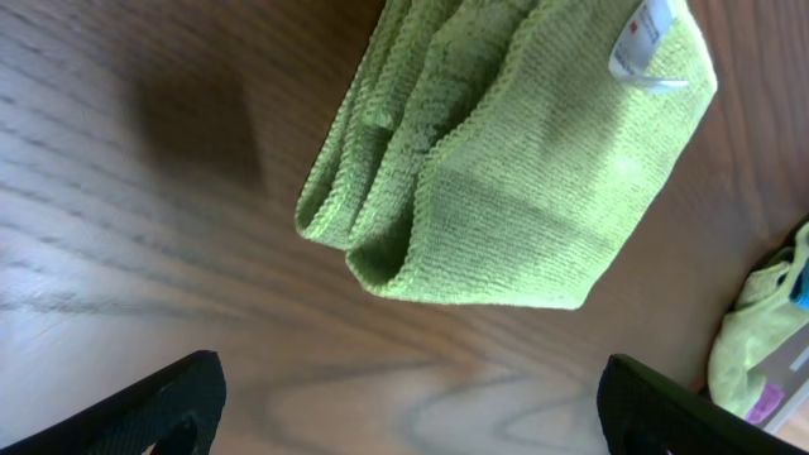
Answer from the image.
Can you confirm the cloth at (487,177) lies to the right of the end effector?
Yes.
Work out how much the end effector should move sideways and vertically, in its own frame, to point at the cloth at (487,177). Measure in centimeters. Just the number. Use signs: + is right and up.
2.5, 3.1
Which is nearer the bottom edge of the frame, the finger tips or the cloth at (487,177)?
The finger tips.
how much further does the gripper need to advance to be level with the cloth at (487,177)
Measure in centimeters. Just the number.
4.9
